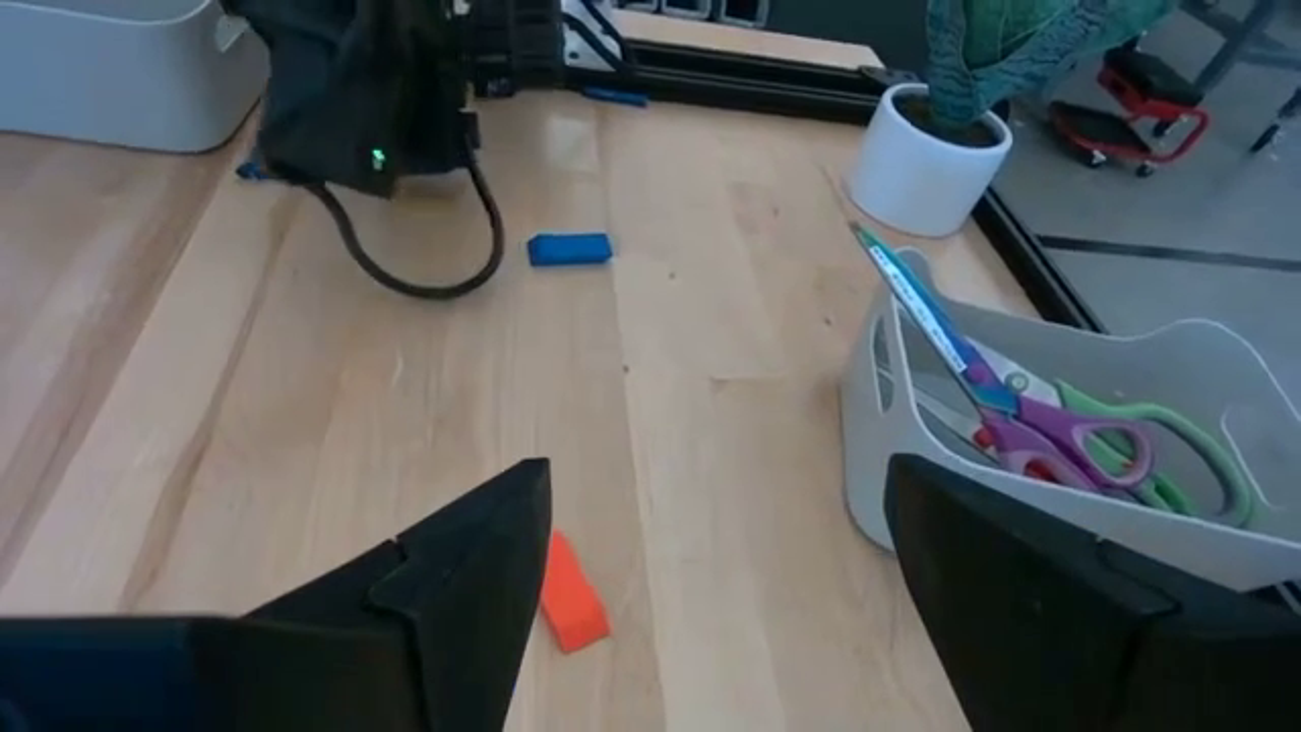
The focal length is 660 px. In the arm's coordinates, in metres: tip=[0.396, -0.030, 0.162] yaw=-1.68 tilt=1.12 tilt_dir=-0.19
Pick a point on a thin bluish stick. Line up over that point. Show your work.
Thin bluish stick: at (919, 316)
Going straight down, the gripper lands: below the image
Offset right in the image ≈ 0.127 m
Offset up in the image ≈ 0.163 m
Image right, in the arm's axes = (cos(yaw), sin(yaw)) = (cos(-1.68), sin(-1.68)) = (-0.109, -0.994)
Image up, in the arm's axes = (-sin(yaw), cos(yaw)) = (0.994, -0.109)
Move = offset right × image right + offset up × image up = 0.127 × (-0.109, -0.994) + 0.163 × (0.994, -0.109) = (0.148, -0.144) m
Target = tip + move = (0.396, -0.030) + (0.148, -0.144) = (0.544, -0.174) m
Distance to move = √(0.148² + (-0.144)²) = 0.206 m
Lined up before moving (within 0.02 m)? 0.206 ≥ 0.02, so no
